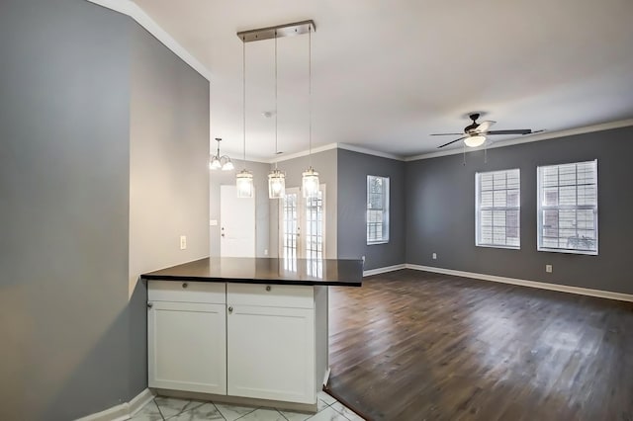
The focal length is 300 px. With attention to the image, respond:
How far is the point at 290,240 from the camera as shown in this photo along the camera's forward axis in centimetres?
703

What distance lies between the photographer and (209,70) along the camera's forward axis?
2881 mm

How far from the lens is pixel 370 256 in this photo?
648 centimetres

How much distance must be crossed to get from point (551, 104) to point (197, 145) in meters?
4.31

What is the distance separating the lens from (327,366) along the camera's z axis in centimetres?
246

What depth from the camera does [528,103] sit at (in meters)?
3.77

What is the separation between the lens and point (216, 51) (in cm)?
256

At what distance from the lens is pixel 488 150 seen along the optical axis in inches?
236

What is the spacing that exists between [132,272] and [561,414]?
118 inches

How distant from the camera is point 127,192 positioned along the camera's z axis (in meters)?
1.95

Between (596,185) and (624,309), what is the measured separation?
1.91 meters

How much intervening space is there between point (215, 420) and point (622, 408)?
107 inches

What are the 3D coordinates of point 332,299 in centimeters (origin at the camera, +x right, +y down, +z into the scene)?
(26, 140, 466)

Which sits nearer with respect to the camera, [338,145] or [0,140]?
[0,140]

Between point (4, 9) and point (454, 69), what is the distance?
3294 millimetres

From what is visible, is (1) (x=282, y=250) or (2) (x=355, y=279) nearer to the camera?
(2) (x=355, y=279)

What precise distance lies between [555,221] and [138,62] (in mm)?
6354

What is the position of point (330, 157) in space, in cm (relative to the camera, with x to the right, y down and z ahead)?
(29, -107, 603)

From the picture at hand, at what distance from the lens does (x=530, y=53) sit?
2.62 meters

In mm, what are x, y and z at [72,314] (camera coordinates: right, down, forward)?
(-1444, 618, 1765)

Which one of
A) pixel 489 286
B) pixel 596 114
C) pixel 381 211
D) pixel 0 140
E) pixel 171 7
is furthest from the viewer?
pixel 381 211

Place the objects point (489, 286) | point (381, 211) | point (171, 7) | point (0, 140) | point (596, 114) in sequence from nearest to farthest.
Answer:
point (0, 140) → point (171, 7) → point (596, 114) → point (489, 286) → point (381, 211)

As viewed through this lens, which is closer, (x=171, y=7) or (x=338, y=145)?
(x=171, y=7)
